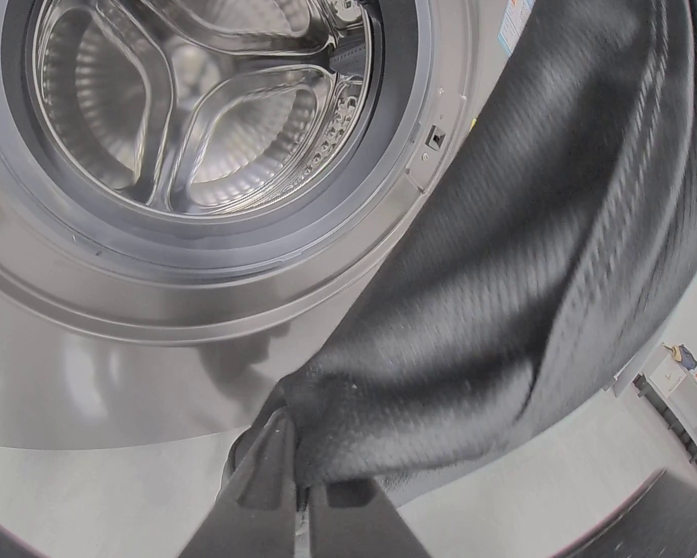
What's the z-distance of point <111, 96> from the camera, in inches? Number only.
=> 8.8
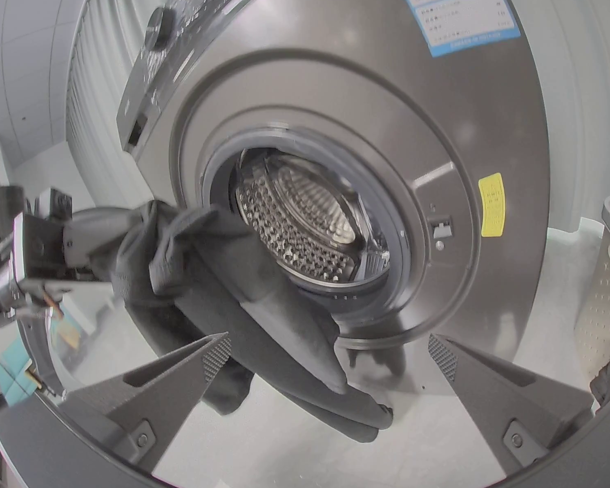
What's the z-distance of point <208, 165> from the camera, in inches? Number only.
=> 10.5
